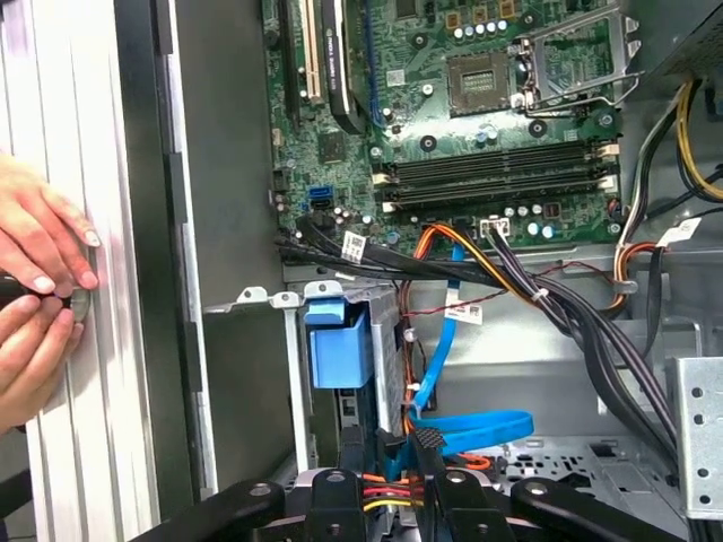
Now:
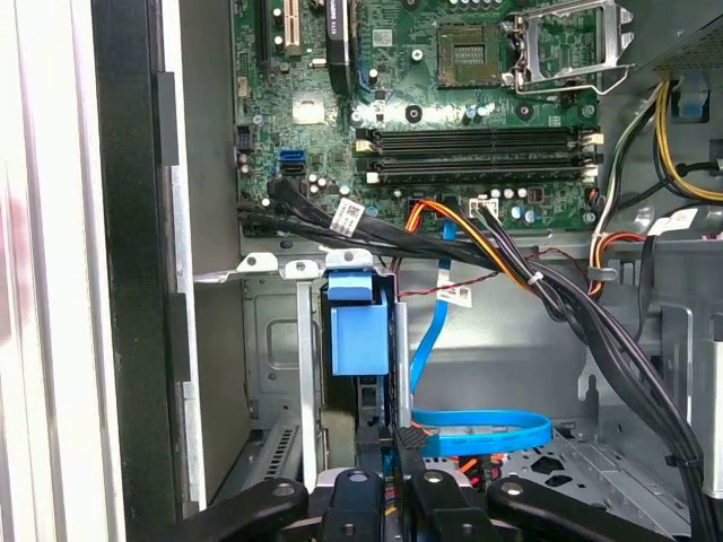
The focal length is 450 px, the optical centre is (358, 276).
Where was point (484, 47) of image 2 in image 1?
[492, 73]
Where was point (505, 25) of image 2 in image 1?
[512, 49]
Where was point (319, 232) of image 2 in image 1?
[333, 260]
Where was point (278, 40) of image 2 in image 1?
[303, 93]
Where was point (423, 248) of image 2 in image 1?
[426, 271]
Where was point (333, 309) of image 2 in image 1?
[312, 332]
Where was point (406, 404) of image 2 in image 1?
[384, 414]
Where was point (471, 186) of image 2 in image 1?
[487, 207]
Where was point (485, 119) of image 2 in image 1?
[498, 140]
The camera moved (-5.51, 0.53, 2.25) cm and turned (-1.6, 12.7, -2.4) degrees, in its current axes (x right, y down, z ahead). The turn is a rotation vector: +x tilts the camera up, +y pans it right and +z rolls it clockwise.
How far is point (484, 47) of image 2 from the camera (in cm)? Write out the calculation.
Match in image 1: (492, 73)
Lens distortion: small
Without the rotation = (492, 73) rotated by (1.6, -12.7, 2.4) degrees = (398, 70)
Parallax in x = 398 - 484 = -86 px
Pixels from centre = 398 - 358 = 40 px
Depth = (focal length · move right - pixels from centre · move ahead) / parallax = (450 · (-5.51) - 40 · 2.25) / (-86) = (-2479.5 - 90) / (-86) = -2569.5 / (-86) = 29.9 cm
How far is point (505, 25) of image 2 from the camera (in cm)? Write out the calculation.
Match in image 1: (512, 49)
Lens distortion: small
Without the rotation = (512, 49) rotated by (1.6, -12.7, 2.4) degrees = (417, 49)
Parallax in x = 417 - 505 = -88 px
Pixels from centre = 417 - 358 = 59 px
Depth = (focal length · move right - pixels from centre · move ahead) / parallax = (450 · (-5.51) - 59 · 2.25) / (-88) = (-2479.5 - 132.75) / (-88) = -2612.25 / (-88) = 29.7 cm
